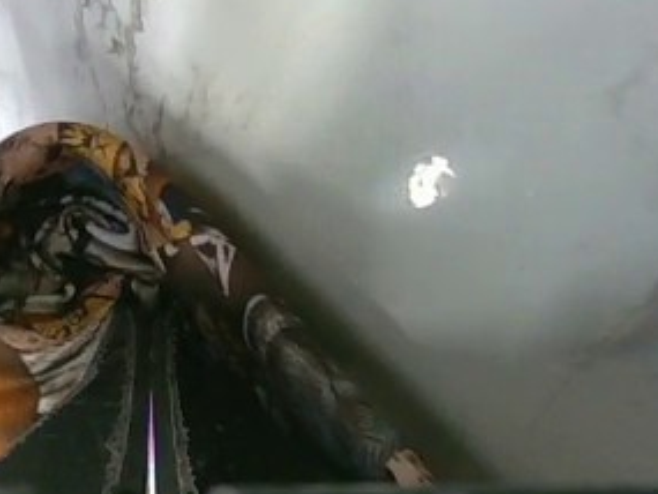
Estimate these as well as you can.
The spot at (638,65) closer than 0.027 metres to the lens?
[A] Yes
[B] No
[B]
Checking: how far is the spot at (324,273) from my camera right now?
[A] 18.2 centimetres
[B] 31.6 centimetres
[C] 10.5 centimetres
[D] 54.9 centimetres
[C]
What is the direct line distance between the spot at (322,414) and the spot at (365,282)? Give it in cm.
1.6 centimetres.
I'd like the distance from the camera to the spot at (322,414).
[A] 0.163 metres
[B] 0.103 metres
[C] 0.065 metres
[B]
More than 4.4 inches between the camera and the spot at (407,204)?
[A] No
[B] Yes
[A]
